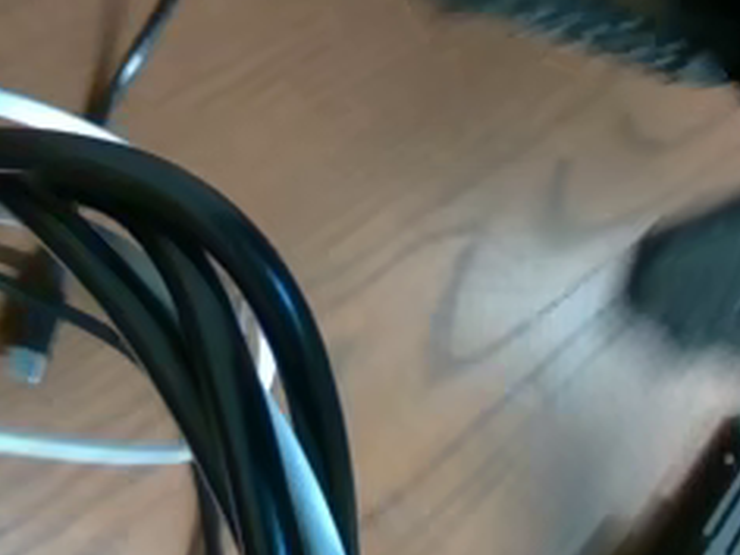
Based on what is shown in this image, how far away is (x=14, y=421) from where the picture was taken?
263 mm

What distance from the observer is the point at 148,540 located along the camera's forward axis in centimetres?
29.5

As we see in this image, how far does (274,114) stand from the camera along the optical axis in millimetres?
327

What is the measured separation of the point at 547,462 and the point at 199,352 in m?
0.384

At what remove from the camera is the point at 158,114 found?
11.58 inches

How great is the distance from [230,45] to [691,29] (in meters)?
0.156

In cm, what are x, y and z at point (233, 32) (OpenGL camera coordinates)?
(-4.2, 7.6, -31.4)

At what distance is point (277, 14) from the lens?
32.7 cm

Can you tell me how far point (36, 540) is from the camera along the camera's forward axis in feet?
0.880

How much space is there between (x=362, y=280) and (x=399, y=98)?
6.9 cm

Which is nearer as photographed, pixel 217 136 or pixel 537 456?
pixel 217 136

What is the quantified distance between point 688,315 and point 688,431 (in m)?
0.463

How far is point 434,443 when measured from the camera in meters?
0.392

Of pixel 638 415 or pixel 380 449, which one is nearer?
pixel 380 449

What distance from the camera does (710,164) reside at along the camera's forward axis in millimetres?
563

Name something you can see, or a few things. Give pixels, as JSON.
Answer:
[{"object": "black cable", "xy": [236, 308]}]

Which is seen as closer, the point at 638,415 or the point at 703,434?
the point at 638,415

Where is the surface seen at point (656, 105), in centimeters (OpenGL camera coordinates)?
(14.4, 8.7, -51.8)
